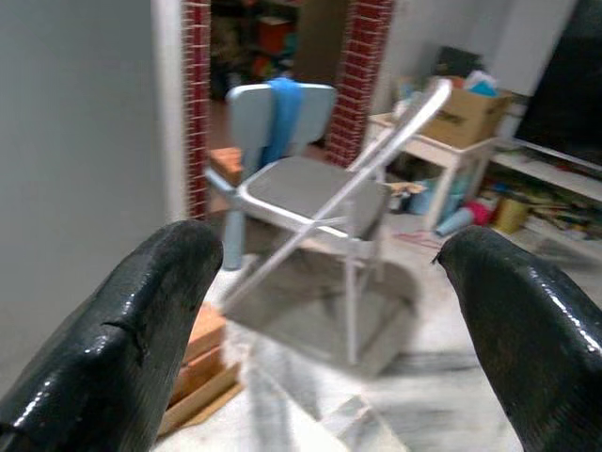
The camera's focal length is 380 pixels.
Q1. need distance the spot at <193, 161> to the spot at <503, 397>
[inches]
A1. 46.8 in

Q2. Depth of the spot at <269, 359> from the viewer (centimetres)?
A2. 103.2 cm

